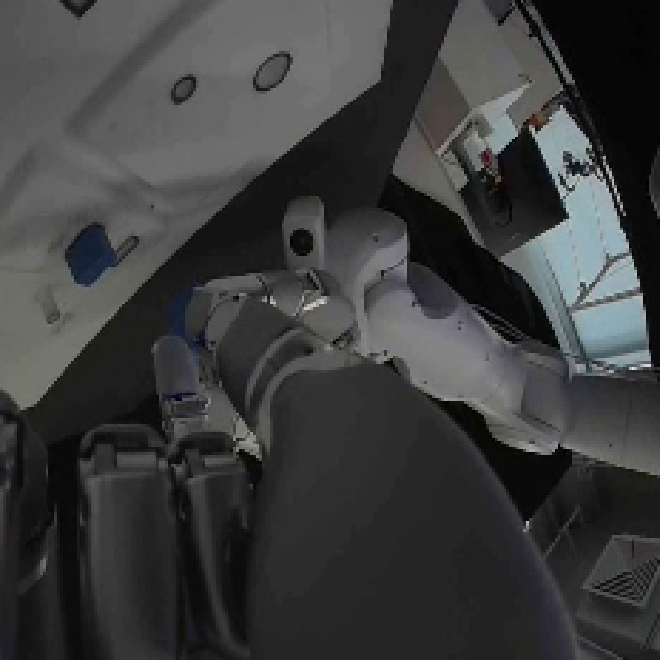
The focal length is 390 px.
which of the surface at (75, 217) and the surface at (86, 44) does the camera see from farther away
surface at (75, 217)
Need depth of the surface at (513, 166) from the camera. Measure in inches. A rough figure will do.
62
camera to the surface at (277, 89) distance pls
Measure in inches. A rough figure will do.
8
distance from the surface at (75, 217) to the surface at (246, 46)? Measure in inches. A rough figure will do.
4
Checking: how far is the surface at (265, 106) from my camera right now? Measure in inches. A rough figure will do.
8
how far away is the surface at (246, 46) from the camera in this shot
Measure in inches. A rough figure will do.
6
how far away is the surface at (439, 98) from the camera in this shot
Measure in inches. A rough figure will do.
59
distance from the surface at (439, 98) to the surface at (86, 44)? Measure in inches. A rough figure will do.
65
